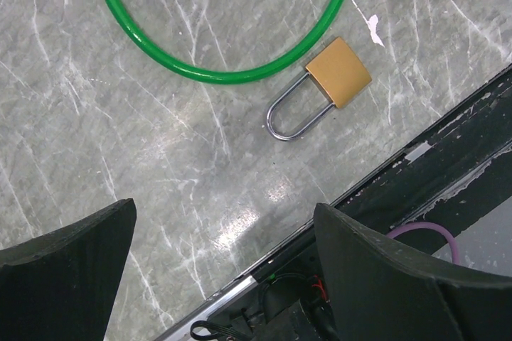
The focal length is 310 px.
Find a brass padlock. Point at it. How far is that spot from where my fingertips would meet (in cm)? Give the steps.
Where the fingertips would meet: at (224, 208), depth ≈ 14.9 cm
Brass padlock: at (337, 70), depth ≈ 30.5 cm
Ahead = object depth - fingertip depth = 30.5 - 14.9 = 15.6 cm
Right of the fingertips ≈ 10.6 cm
Down from the fingertips ≈ -11.9 cm
Total distance = √(ahead² + right² + down²) = √(15.6² + 10.6² + (-11.9)²) = 22.3 cm
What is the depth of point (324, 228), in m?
0.132
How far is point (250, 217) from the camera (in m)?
0.348
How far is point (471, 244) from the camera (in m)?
0.362
